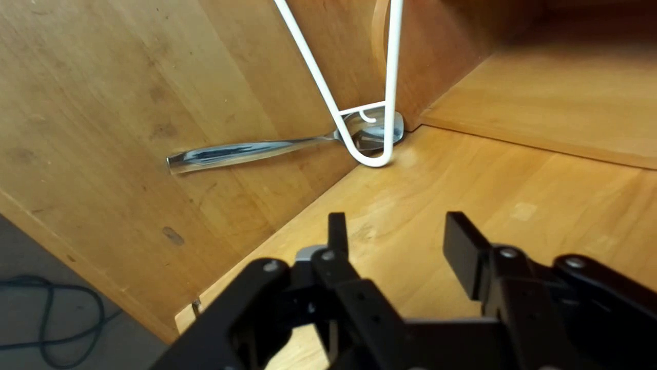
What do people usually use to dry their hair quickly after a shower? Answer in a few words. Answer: a hair dryer
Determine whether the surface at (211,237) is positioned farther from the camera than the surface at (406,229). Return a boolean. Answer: True
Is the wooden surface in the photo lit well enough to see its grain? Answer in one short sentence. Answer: Yes, it is lit well enough to see the grain.
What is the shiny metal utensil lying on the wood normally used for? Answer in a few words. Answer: eating or stirring food
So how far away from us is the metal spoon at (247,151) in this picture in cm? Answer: Roughly 29.9 centimetres.
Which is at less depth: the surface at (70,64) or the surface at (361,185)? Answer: The surface at (70,64).
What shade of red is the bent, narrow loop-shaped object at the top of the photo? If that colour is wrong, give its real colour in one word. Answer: White
